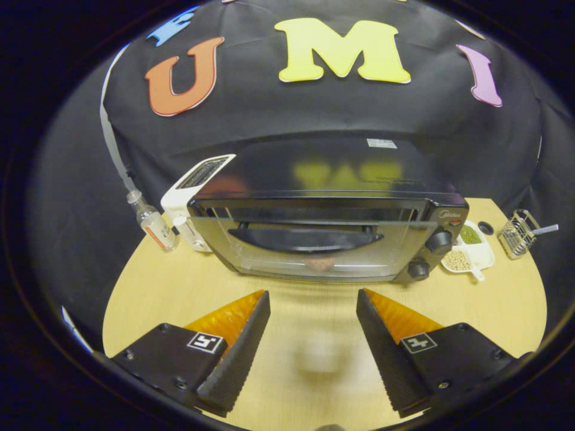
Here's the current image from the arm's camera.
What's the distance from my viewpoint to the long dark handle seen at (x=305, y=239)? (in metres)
around 0.182 m
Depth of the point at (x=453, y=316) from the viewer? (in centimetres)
around 17.8 cm
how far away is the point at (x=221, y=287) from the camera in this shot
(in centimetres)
around 32.8 cm
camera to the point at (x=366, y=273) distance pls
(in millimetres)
around 249 mm
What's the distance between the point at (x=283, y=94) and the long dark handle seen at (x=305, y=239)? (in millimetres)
around 463 mm
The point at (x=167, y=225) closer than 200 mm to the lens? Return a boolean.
false
